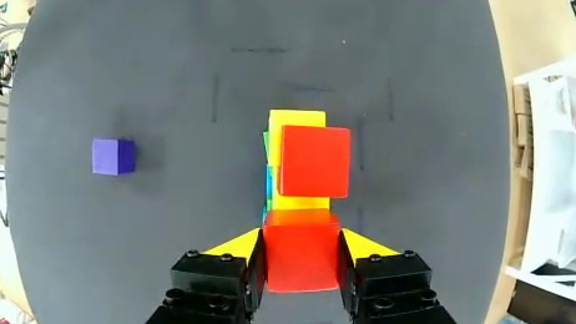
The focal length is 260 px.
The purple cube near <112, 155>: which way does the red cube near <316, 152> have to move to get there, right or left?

Left

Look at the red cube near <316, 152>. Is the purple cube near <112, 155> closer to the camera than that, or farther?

Farther

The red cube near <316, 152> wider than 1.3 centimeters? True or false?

True

